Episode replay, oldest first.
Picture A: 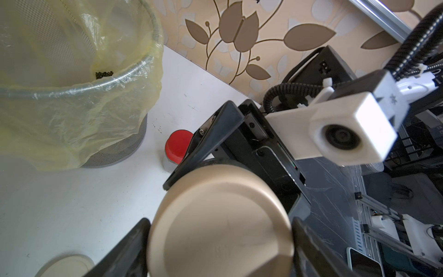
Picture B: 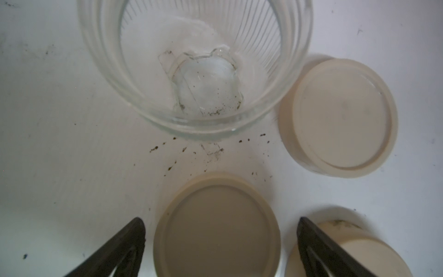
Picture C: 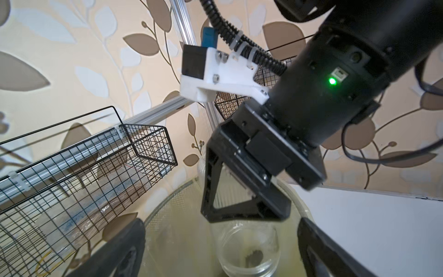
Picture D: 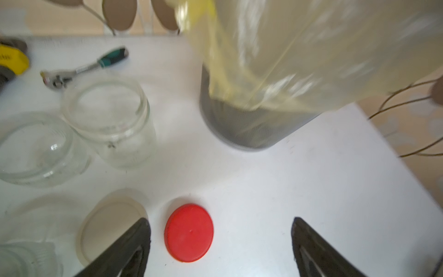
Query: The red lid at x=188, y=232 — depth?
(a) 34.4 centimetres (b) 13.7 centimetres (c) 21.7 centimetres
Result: c
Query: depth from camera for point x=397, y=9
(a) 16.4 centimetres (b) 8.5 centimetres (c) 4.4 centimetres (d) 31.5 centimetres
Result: b
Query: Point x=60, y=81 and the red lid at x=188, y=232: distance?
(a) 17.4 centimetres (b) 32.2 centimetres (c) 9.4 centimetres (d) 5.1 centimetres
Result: b
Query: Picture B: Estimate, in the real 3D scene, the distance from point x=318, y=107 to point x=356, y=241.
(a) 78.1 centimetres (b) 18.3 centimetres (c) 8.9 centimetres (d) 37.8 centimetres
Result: c
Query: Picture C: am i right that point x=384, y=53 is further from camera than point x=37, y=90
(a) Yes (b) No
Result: b
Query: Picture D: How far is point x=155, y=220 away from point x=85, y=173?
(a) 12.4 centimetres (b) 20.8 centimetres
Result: a
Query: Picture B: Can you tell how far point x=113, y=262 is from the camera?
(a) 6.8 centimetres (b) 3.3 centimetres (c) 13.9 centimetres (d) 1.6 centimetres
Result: a
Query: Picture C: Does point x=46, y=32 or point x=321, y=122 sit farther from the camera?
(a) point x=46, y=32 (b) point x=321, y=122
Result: a
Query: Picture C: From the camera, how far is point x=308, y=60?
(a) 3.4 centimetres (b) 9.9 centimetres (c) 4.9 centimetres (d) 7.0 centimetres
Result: b
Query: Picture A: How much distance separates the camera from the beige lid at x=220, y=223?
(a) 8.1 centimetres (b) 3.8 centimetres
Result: a
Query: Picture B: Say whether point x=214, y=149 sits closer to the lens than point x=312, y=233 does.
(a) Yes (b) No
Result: b
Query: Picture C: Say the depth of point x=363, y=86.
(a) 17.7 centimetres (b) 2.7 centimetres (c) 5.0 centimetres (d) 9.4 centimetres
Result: d
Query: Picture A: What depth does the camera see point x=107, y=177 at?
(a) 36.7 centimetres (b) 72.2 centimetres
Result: a
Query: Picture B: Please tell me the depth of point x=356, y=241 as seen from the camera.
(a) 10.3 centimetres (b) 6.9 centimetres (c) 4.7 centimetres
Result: a
